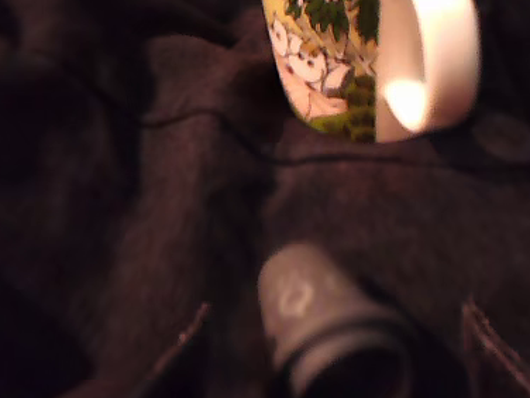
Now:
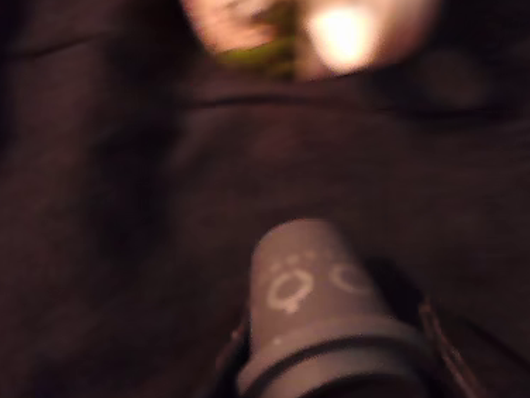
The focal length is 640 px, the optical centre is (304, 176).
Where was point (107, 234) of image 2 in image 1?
[216, 264]
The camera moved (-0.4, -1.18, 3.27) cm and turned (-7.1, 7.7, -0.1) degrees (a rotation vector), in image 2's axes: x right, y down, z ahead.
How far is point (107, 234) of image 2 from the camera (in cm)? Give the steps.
Match in image 1: (216, 264)
Lens distortion: small
With the camera's turn undone = (216, 264) rotated by (7.1, -7.7, 0.1) degrees = (127, 185)
Disparity in y = 185 - 234 = -49 px
Pixels from centre = 185 - 176 = 9 px
Depth = (focal length · move down - pixels from centre · move ahead) / disparity = (640 · (-1.18) - 9 · 3.27) / (-49) = (-755.2 - 29.43) / (-49) = -784.63 / (-49) = 16.0 cm
